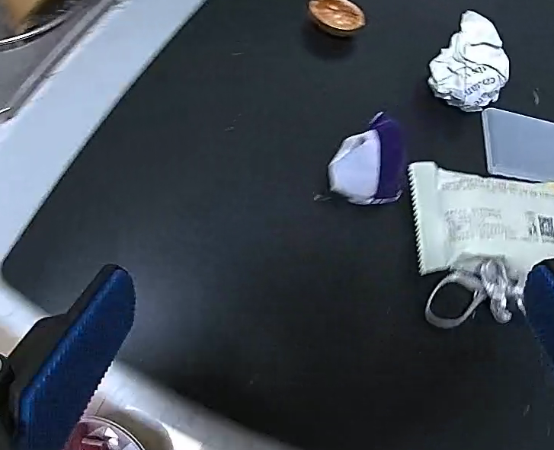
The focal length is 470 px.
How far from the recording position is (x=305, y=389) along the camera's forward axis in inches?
8.76

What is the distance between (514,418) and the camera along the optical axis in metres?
0.23

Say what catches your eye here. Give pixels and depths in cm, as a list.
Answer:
- purple-and-white wrapper [364, 161]: 23.8 cm
- flat cream snack wrapper [494, 218]: 23.8 cm
- silvery strip [467, 298]: 24.9 cm
- black mat [204, 268]: 23.7 cm
- crumpled white paper ball [467, 70]: 26.2 cm

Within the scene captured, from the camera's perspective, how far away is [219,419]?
0.21m

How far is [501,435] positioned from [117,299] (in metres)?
0.22

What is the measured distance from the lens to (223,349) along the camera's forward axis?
0.23m

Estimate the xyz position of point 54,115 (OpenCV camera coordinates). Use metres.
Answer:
(-0.135, -0.060, 0.255)

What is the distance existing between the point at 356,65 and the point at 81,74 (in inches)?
7.14

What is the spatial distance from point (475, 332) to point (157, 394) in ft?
0.56

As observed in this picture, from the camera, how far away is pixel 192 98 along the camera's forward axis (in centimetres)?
27.1

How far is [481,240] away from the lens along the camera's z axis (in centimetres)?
23.4

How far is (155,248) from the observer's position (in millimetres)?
237

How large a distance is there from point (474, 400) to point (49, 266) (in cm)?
23.4

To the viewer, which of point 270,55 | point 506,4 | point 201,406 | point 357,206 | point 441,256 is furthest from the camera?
point 506,4

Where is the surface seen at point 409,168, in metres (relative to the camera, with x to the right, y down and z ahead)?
(0.076, -0.032, 0.261)

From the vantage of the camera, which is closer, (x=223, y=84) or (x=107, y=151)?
(x=107, y=151)

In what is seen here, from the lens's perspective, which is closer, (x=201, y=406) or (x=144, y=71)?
(x=201, y=406)

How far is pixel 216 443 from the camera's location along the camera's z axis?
0.21m
